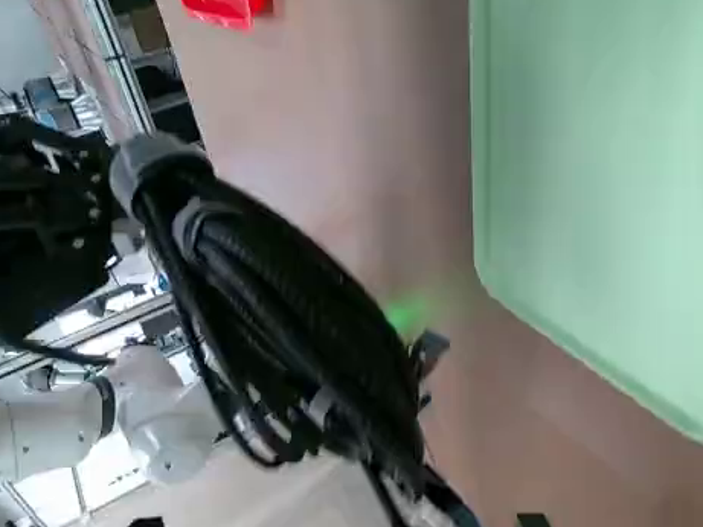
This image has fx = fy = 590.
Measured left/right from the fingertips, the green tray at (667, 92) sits 0.171 m to the right.
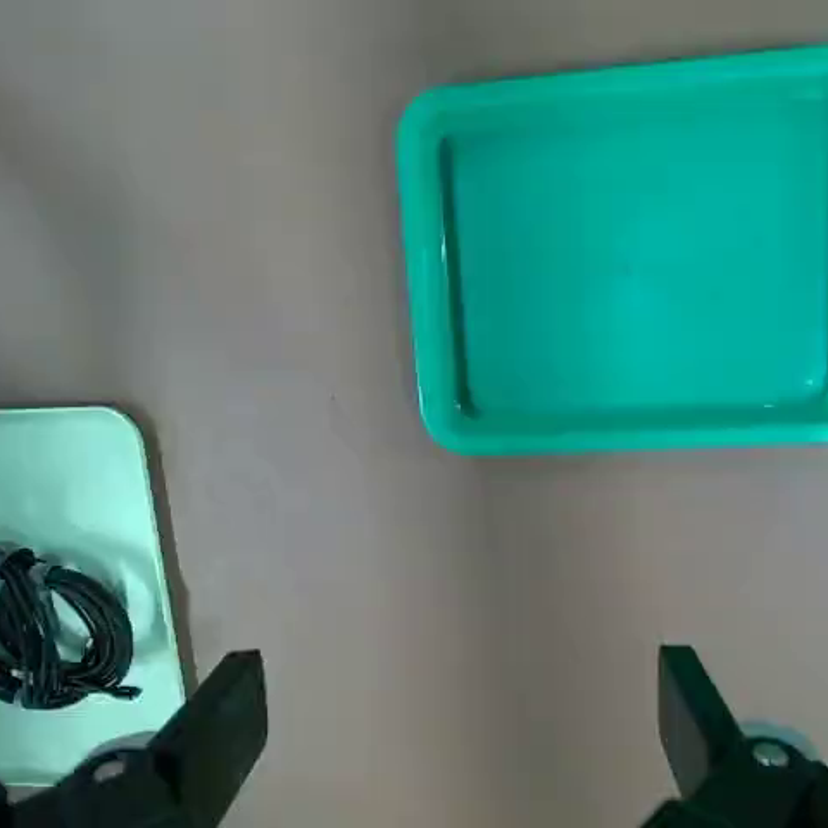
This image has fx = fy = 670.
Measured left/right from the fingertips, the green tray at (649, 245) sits 0.115 m to the right.
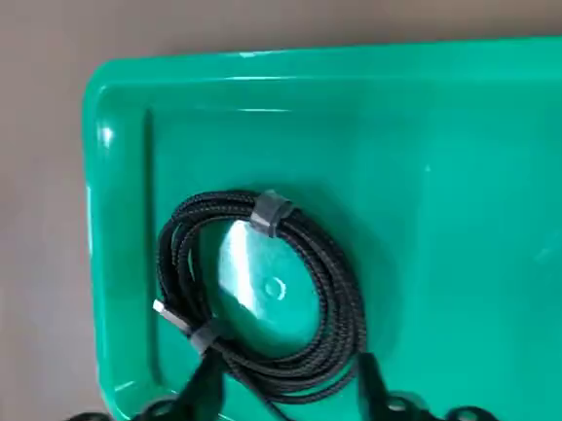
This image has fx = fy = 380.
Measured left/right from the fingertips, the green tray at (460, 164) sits 0.079 m to the right.
